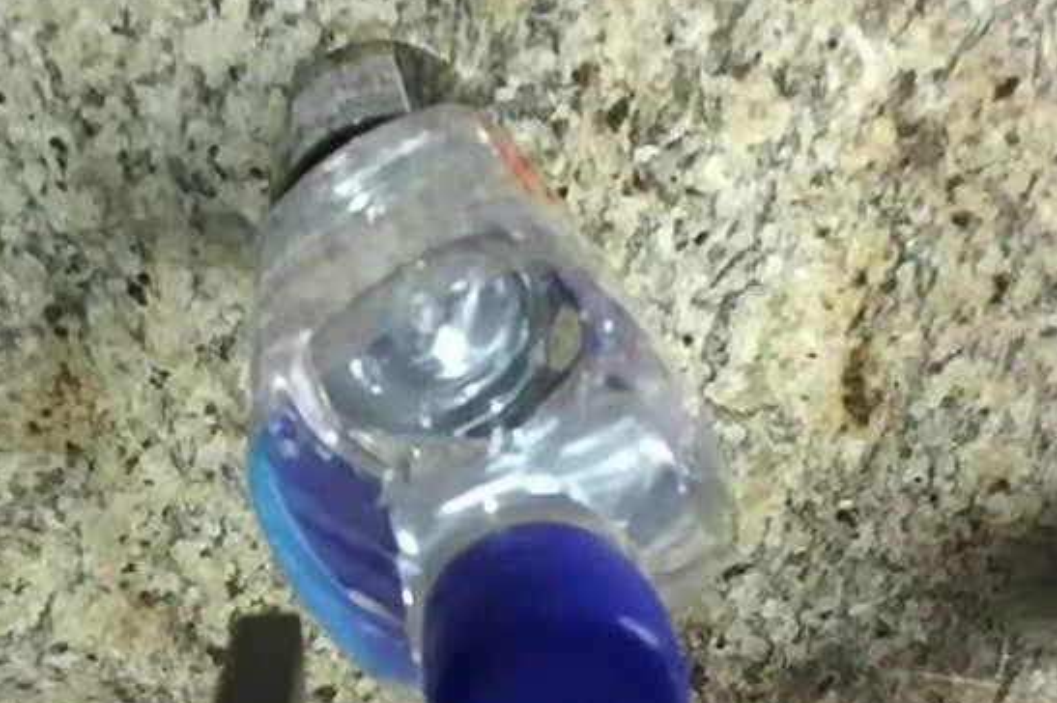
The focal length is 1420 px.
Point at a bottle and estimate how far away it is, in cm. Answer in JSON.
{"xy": [487, 464], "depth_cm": 19.0}
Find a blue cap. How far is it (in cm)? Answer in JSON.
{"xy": [555, 671], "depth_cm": 15.8}
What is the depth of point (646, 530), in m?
0.19
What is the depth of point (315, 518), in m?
0.20
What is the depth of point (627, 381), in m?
0.20
